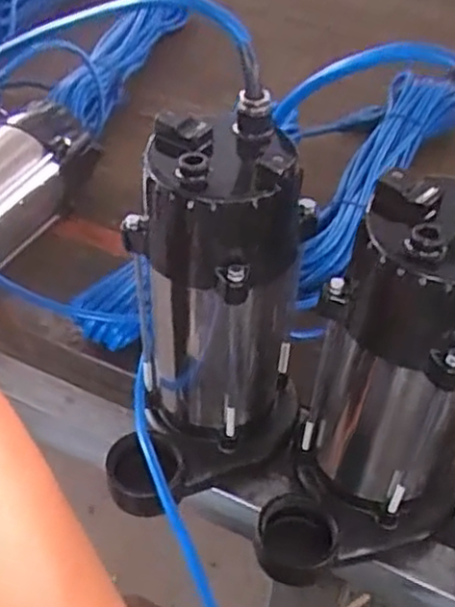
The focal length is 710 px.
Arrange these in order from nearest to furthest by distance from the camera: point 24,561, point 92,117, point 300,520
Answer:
1. point 24,561
2. point 300,520
3. point 92,117

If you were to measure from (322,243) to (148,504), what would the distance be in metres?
0.297

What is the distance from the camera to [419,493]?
0.462 m

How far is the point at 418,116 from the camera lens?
78.2 cm

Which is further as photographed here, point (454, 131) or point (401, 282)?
point (454, 131)

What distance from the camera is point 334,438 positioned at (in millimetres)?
512

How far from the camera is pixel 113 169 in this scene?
771 millimetres

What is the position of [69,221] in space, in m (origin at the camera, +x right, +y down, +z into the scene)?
(-0.159, -0.080, 0.725)

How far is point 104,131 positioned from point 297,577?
58.8cm

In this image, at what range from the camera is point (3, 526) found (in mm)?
249

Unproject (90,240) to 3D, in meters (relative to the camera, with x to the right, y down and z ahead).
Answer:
(-0.136, -0.061, 0.716)

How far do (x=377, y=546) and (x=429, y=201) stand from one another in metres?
0.226

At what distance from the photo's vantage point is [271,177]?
1.267 feet

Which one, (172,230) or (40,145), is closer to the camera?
(172,230)

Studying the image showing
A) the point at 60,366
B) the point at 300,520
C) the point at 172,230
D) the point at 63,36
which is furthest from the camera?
the point at 63,36

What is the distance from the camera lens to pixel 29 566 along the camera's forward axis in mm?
258

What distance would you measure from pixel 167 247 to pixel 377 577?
0.902 feet

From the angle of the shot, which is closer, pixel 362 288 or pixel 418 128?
pixel 362 288

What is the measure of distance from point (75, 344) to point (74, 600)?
357 mm

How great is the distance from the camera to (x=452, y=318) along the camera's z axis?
0.349 meters

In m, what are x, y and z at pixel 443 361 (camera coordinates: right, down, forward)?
(0.108, 0.029, 0.355)

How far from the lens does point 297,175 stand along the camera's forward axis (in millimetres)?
400

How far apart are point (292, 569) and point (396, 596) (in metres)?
0.091
